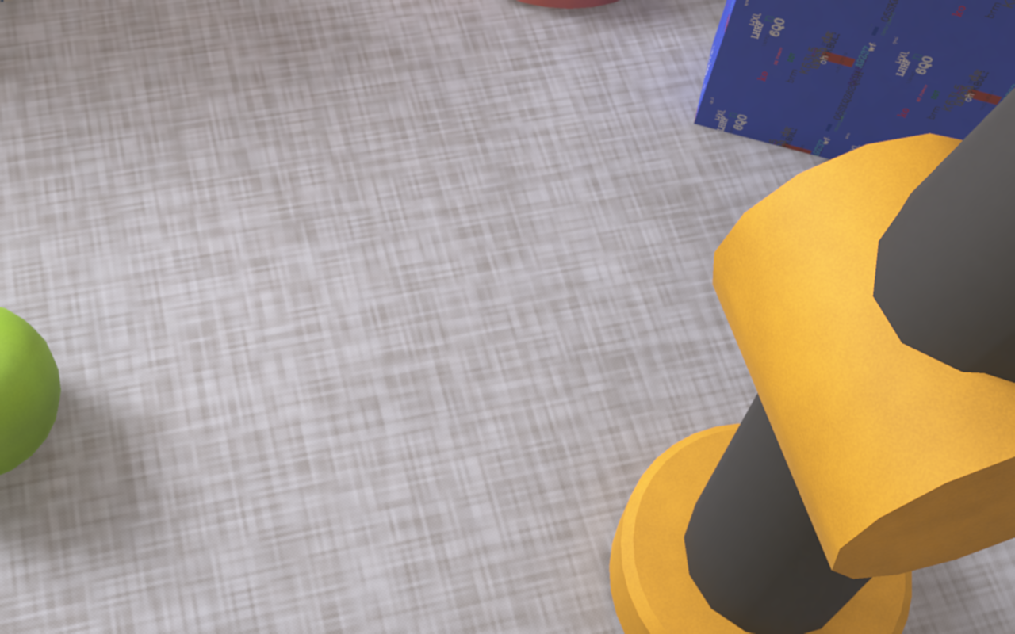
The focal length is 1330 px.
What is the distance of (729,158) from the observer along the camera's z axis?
0.638 m

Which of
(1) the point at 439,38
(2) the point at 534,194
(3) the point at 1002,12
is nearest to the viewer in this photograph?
(3) the point at 1002,12

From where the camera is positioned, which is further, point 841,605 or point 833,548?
point 841,605

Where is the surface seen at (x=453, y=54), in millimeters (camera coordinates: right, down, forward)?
(-26, -130, 655)

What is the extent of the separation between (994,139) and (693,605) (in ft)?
0.777

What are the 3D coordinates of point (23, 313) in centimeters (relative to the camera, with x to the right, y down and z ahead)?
(-20.4, -0.2, 56.0)

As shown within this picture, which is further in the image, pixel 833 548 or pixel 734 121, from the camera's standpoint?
pixel 734 121

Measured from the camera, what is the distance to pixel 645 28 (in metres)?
0.676

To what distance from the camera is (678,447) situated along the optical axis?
0.519 meters

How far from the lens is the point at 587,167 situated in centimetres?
62.7

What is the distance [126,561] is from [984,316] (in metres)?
0.339

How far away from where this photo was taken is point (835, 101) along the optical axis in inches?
23.98

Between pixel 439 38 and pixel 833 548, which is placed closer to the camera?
pixel 833 548

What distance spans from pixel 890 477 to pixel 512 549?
23.0 centimetres

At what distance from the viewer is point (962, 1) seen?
0.543 meters

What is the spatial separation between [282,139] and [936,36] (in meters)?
0.294

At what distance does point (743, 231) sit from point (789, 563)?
0.121 meters

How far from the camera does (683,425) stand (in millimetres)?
562

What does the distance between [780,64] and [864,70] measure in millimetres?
37

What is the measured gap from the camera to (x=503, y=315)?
1.908ft

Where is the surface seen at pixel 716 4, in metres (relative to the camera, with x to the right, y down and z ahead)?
(0.109, -0.162, 0.689)

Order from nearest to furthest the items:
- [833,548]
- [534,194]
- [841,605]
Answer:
[833,548]
[841,605]
[534,194]

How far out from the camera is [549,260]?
1.964ft
